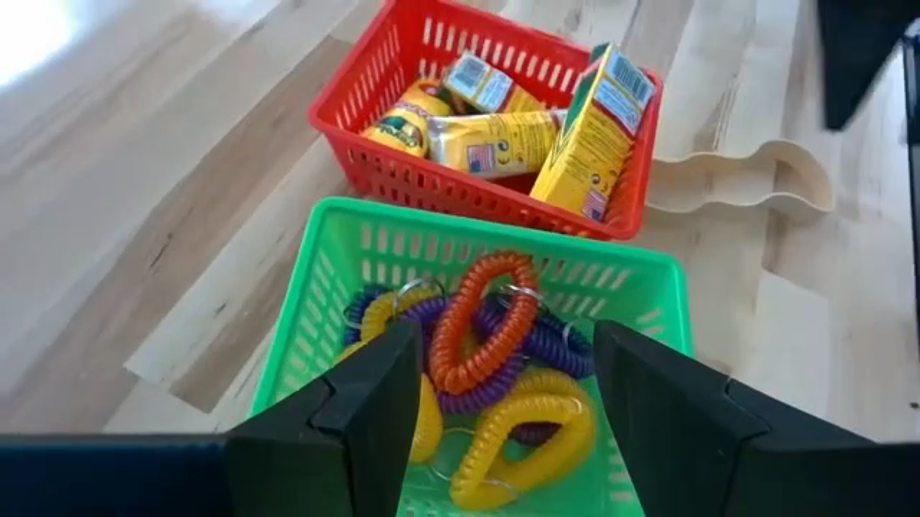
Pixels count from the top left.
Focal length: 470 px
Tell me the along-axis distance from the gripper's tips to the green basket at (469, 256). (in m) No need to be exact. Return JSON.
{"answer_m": 0.09}
